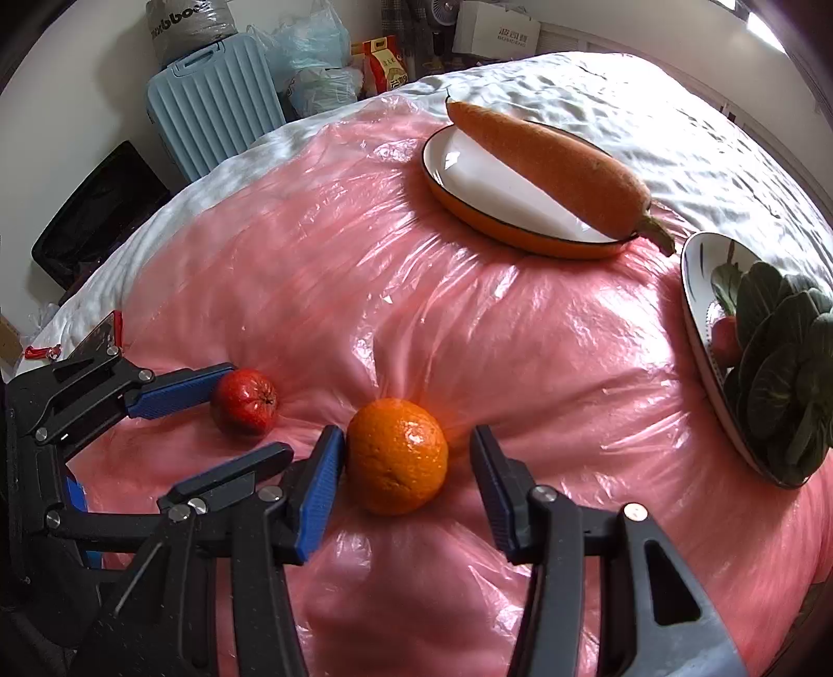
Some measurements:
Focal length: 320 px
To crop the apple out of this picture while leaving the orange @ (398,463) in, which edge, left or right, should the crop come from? left
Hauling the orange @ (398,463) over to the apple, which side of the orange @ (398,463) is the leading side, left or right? left
